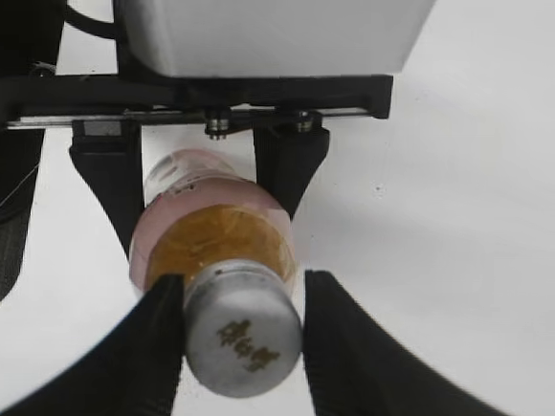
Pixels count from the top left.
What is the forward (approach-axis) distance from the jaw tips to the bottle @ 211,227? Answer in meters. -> 0.029
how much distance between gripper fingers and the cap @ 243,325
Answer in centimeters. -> 1.4
